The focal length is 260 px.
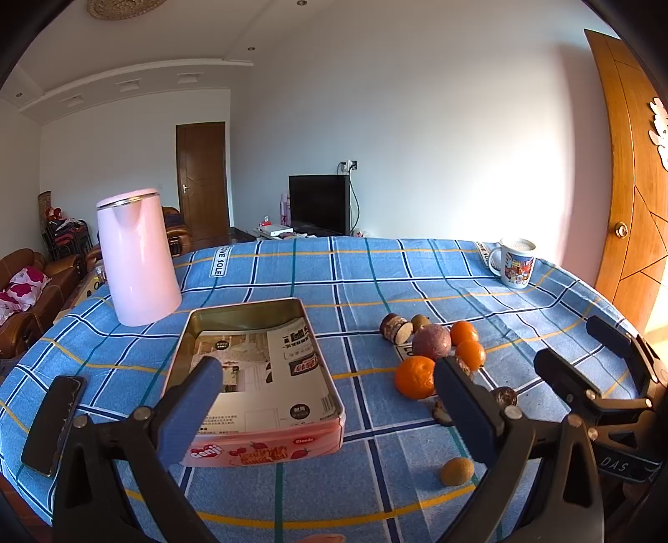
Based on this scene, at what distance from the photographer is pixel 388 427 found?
0.648 feet

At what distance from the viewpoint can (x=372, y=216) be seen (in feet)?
5.759

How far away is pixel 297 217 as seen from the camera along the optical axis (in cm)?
221.2

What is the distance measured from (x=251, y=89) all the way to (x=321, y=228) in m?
2.626

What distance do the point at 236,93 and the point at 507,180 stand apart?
4145mm

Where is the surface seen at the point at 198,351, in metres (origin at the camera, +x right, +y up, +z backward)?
(-0.164, -0.084, -0.291)

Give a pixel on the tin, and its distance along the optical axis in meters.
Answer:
(267, 449), 0.156 meters

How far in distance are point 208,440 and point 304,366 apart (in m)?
0.146

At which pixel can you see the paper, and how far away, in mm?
(251, 359), 286 mm

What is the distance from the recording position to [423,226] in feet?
4.746

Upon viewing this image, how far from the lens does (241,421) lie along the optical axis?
20.2 centimetres

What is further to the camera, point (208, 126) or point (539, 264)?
point (208, 126)

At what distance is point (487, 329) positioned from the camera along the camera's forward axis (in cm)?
32.5

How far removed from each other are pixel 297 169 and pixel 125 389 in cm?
247.7

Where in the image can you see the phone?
[52,424]

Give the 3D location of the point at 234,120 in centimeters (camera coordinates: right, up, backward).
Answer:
(-151.1, 270.7, -335.8)

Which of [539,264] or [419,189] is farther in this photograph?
[419,189]

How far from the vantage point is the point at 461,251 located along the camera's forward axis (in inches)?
21.50

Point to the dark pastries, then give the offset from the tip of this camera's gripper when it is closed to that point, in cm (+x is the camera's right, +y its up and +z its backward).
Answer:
(504,396), offset (17.4, -7.3, -5.7)

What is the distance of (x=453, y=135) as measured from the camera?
1.093 meters

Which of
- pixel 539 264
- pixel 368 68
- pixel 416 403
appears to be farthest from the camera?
pixel 368 68
